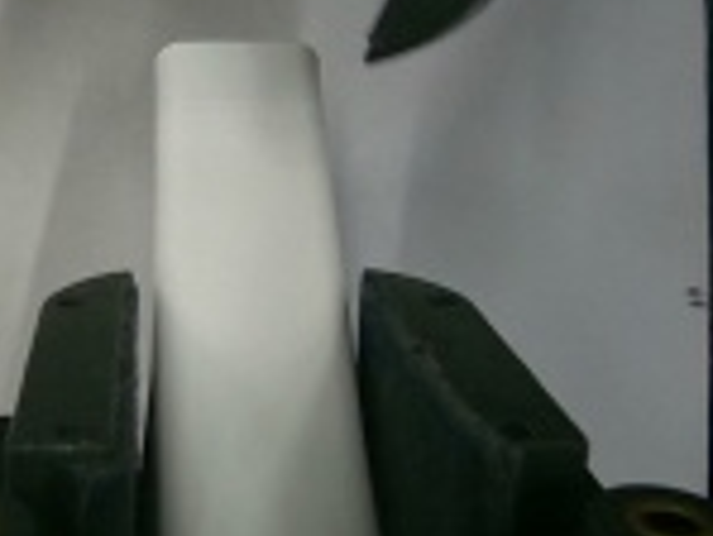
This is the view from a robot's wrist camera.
**Question:** The point at (236, 275) vs the point at (552, 2): is the first one nearer the camera?
**Answer:** yes

**Question:** The point at (59, 433) vs the point at (590, 385): is the first one nearer the camera?
**Answer:** yes

**Question:** The point at (122, 83) vs the point at (203, 346): is the first one nearer the camera?
**Answer:** no

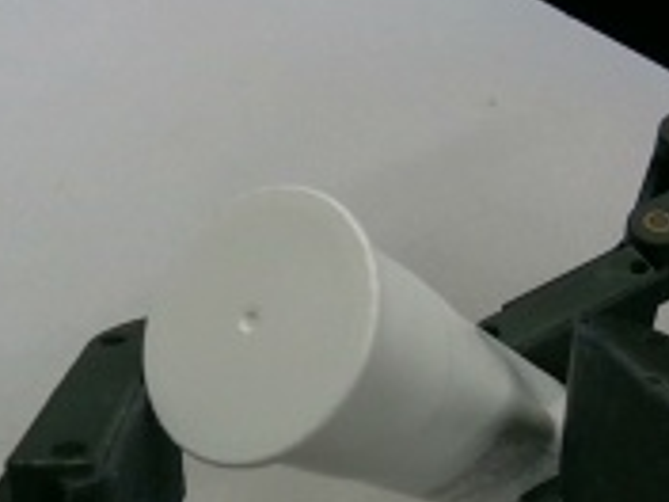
**Question:** The point at (522, 74) vs the point at (13, 17): is the first one nearer the camera?
**Answer:** no

**Question:** The point at (32, 271) vs the point at (305, 249): is the first one nearer the camera?
**Answer:** no

**Question:** The point at (602, 454) vs the point at (564, 119): is the first one nearer the camera?
**Answer:** yes

